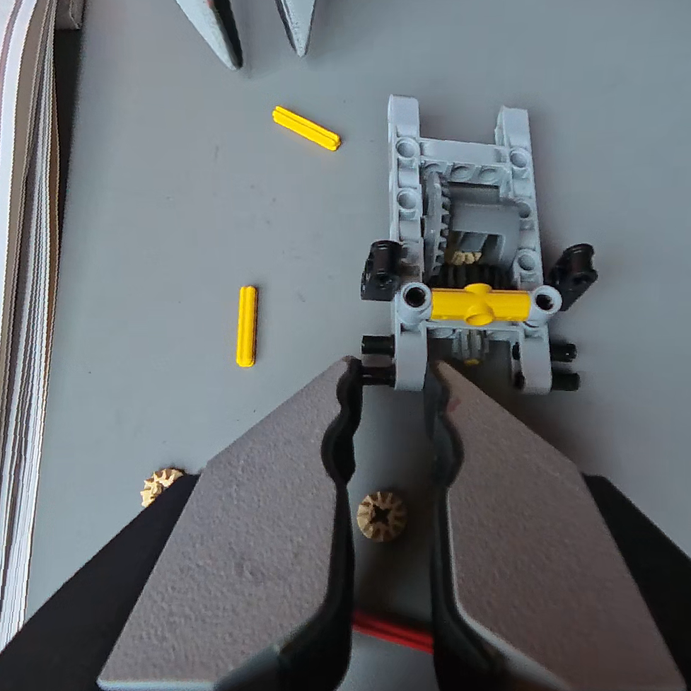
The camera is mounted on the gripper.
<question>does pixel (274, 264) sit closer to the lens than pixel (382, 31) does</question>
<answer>Yes</answer>
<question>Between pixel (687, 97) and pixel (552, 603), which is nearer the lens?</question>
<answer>Pixel (552, 603)</answer>
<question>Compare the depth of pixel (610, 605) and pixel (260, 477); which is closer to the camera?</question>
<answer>Pixel (610, 605)</answer>
